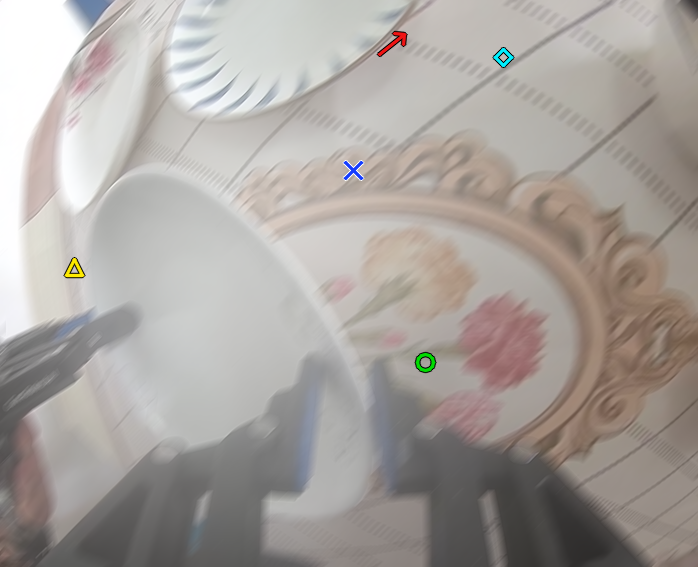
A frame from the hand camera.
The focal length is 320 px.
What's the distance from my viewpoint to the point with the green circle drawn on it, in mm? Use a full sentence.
The scene depth at the point with the green circle drawn on it is 167 mm.
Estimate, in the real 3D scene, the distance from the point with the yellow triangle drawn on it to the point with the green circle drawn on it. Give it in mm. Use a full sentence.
The Euclidean distance from the point with the yellow triangle drawn on it to the point with the green circle drawn on it measures 439 mm.
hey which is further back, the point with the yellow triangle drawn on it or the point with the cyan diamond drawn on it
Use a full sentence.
Of the point with the yellow triangle drawn on it and the point with the cyan diamond drawn on it, the more remote from the camera is the point with the yellow triangle drawn on it.
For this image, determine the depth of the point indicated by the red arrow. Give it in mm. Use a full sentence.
The point indicated by the red arrow lies at roughly 136 mm from the camera.
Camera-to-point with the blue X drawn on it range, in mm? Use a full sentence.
The point with the blue X drawn on it appears at a camera distance of 162 mm.
